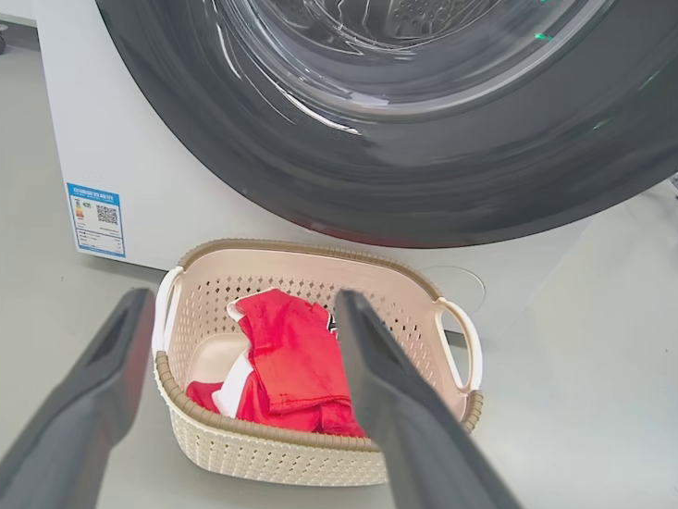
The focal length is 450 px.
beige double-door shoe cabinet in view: no
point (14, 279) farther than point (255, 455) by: 11 centimeters
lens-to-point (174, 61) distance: 31 centimeters
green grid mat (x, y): green grid mat not found
